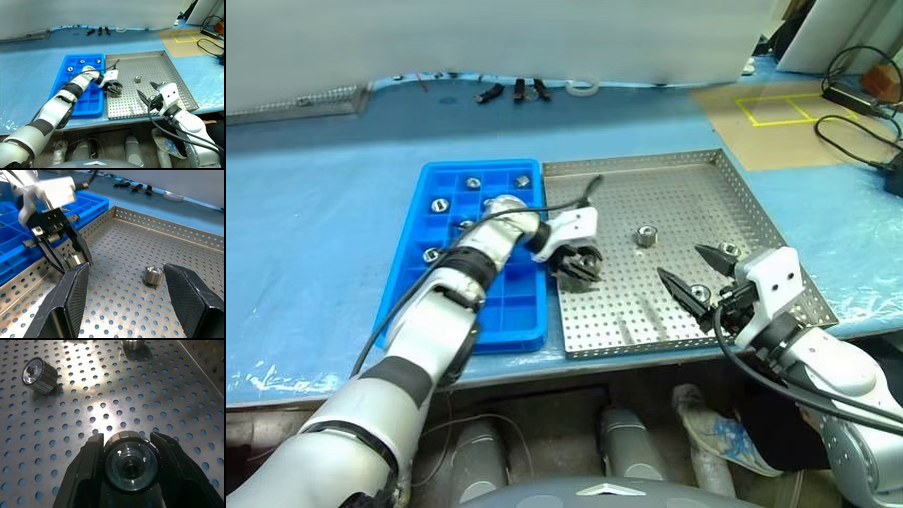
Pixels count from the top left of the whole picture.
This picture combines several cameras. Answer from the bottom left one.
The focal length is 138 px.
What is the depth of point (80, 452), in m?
0.080
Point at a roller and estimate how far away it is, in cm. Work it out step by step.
Location: (38, 371)
Edges: (25, 366), (53, 387)
Span in the image = sqrt((53 - 25)^2 + (387 - 366)^2) = 35 px
True span ≈ 4.0 cm
Depth = focal length * true span / span in the image = 138 * 4.0 / 35 = 15.8 cm
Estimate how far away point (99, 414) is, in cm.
15.1
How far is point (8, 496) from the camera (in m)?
0.121
